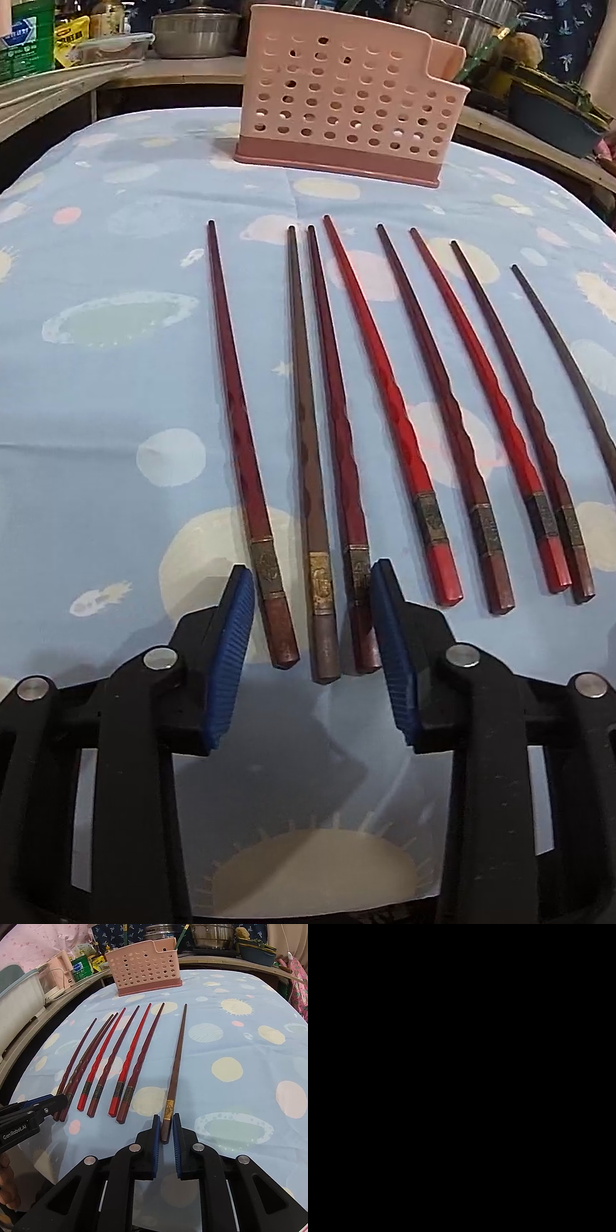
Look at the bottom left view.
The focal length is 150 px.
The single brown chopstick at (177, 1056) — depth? 17.1 cm
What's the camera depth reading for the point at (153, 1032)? 21.5 cm
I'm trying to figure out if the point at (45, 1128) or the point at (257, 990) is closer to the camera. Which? the point at (45, 1128)
